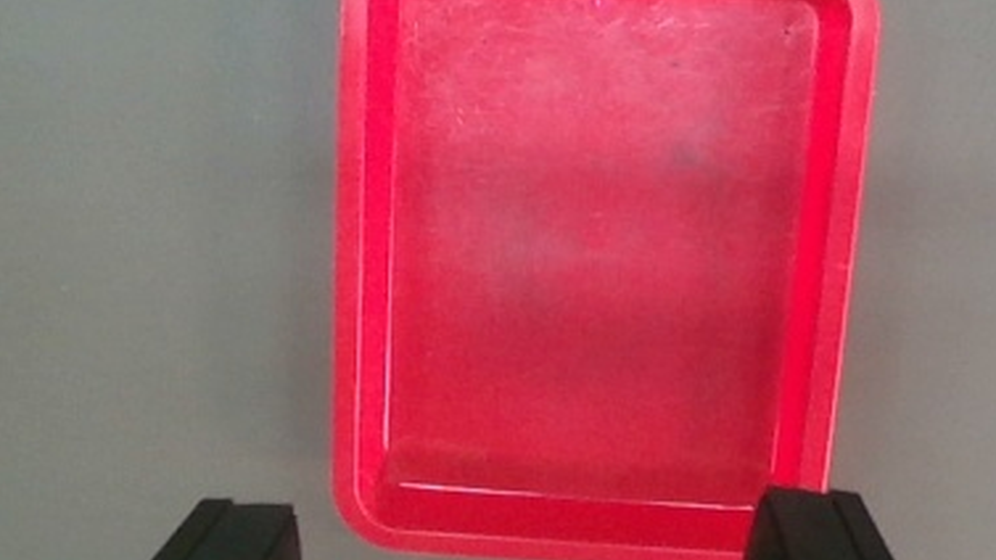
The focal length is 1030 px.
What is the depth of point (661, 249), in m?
0.550
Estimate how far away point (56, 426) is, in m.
0.578
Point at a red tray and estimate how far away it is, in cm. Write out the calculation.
Position in the image: (603, 136)
Endpoints: (338, 232), (850, 266)
Span in the image = √((850 − 338)² + (266 − 232)²) = 513 px
Physical span ≈ 26.2 cm
Distance = focal length × physical span ÷ span in the image = 1030 × 26.2 ÷ 513 = 52.6 cm
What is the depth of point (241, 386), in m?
0.571
